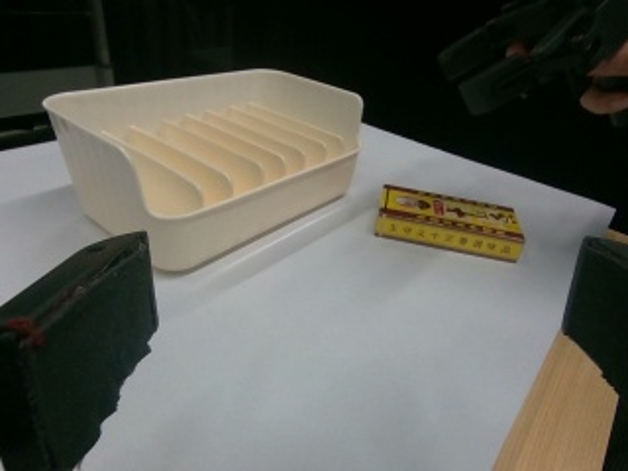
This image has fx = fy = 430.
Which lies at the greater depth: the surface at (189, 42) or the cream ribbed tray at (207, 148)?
I'd go with the surface at (189, 42).

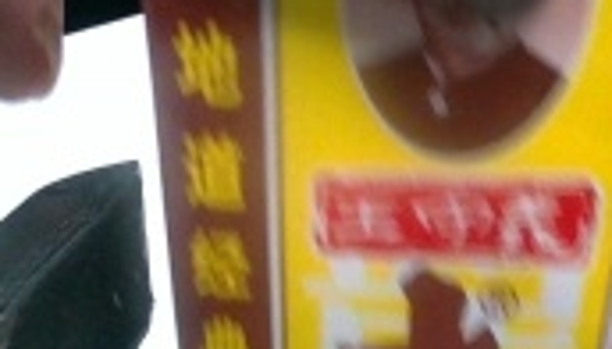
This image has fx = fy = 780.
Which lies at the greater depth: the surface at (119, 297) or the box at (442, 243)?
I'd go with the surface at (119, 297).

